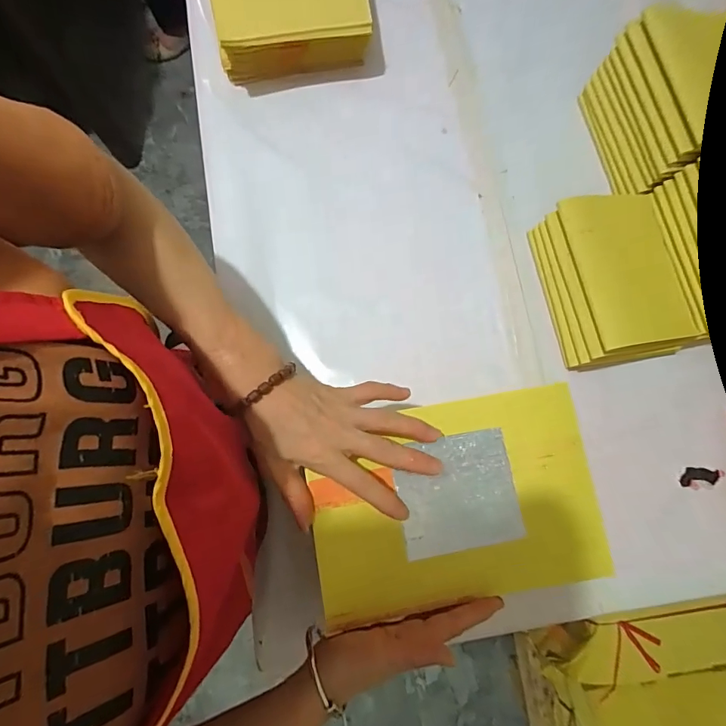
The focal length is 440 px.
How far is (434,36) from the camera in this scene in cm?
54.8

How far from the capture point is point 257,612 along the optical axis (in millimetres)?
417

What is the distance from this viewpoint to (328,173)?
0.537 metres

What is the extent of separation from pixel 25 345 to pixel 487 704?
147.5cm

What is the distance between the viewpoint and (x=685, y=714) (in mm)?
784

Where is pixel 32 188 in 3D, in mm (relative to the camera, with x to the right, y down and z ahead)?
(-165, -87, 219)

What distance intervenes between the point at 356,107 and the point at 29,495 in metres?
0.514

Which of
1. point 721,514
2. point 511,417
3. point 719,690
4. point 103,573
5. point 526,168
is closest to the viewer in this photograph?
point 103,573

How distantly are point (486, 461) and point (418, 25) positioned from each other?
1.788 feet

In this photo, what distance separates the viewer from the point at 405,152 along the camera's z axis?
517 millimetres

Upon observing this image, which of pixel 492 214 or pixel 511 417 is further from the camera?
pixel 492 214

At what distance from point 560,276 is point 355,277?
23.0 centimetres

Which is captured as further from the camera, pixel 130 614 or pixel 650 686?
pixel 650 686

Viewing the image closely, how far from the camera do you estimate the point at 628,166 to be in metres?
0.475

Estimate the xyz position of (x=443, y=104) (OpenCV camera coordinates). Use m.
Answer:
(0.097, -0.310, 0.527)

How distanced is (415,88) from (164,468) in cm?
53.4

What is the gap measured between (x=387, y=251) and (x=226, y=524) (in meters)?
0.382

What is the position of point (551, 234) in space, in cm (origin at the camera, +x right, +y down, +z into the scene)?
(19.4, -13.2, 45.2)

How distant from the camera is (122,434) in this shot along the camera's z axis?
193 mm

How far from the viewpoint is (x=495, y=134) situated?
0.522 metres

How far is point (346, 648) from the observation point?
30.2 cm

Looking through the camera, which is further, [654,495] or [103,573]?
[654,495]

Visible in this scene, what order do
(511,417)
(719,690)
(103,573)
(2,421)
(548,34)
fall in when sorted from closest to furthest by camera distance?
(2,421)
(103,573)
(511,417)
(548,34)
(719,690)
